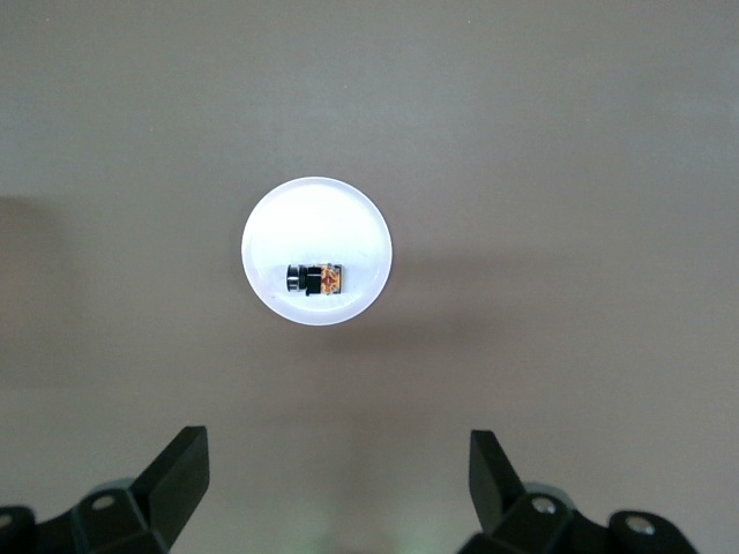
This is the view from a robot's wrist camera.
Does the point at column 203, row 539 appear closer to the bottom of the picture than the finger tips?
yes
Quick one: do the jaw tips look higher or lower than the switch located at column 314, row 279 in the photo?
lower
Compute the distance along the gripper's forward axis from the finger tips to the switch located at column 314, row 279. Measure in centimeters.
39 centimeters
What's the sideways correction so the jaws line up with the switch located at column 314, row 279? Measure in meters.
0.06 meters left
